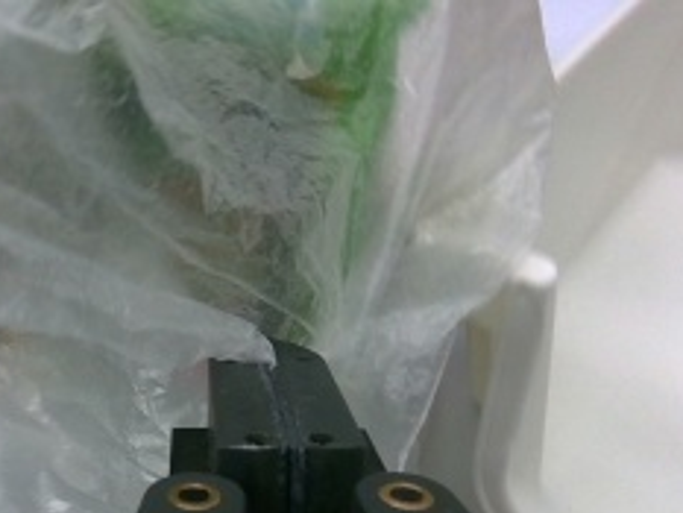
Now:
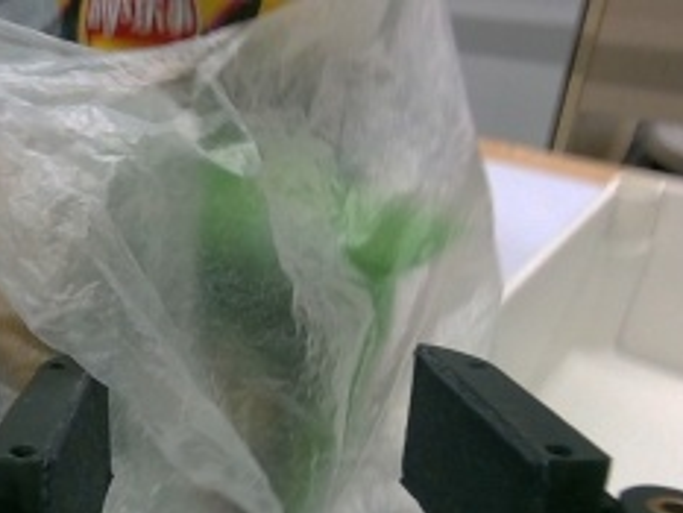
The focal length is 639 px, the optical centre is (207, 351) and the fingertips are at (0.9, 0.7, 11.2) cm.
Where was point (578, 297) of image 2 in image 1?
[666, 87]
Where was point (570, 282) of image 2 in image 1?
[654, 63]
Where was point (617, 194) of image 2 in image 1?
out of view
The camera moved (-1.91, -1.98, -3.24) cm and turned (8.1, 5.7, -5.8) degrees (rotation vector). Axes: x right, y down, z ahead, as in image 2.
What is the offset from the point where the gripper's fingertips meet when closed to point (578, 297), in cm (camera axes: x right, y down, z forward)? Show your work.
Same point in image 1: (666, 87)
Lens distortion: small
Without the rotation = (666, 87) rotated by (-8.1, -5.7, 5.8) degrees = (577, 239)
Disparity in y = 239 - 297 = -58 px
Pixels from centre = 239 - 351 = -112 px
Depth = (focal length * move down - pixels from centre * move ahead) / disparity = (639 * (-1.98) - (-112) * (-3.24)) / (-58) = (-1265.22 - 362.88) / (-58) = -1628.1 / (-58) = 28.1 cm
Right of the camera: about 16.5 cm
Down from the camera: about -2.4 cm
From the fingertips = (right, down, depth) - fingertips = (16.5, -2.4, 28.1) - (0.9, 0.7, 11.2) = (15.6, -3.1, 16.9) cm
Between the fingers? no
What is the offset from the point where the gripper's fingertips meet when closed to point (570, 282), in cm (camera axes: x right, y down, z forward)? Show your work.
Same point in image 1: (654, 63)
Lens distortion: small
Without the rotation = (654, 63) rotated by (-8.1, -5.7, 5.8) degrees = (567, 217)
Disparity in y = 217 - 282 = -65 px
Pixels from centre = 217 - 351 = -134 px
Depth = (focal length * move down - pixels from centre * move ahead) / disparity = (639 * (-1.98) - (-134) * (-3.24)) / (-65) = (-1265.22 - 434.16) / (-65) = -1699.38 / (-65) = 26.1 cm
Right of the camera = (x - centre x) * depth / focal length = (570 - 207) * 26.1 / 639 = 14.8 cm
Down from the camera = (y - centre y) * depth / focal length = (282 - 351) * 26.1 / 639 = -2.8 cm
From the fingertips = (right, down, depth) - fingertips = (14.8, -2.8, 26.1) - (0.9, 0.7, 11.2) = (13.9, -3.5, 14.9) cm
Between the fingers? no
